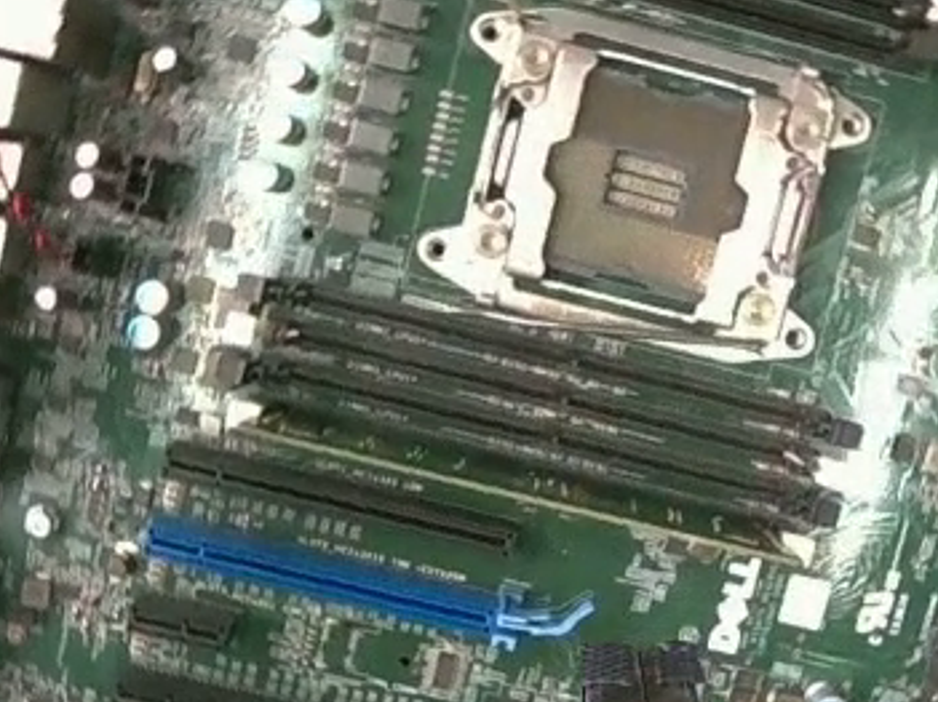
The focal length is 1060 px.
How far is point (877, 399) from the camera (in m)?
0.274
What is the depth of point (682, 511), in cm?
27.2
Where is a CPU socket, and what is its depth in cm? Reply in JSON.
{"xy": [642, 201], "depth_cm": 26.6}
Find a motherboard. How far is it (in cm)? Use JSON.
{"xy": [559, 254], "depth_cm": 26.6}
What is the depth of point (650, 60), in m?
0.261
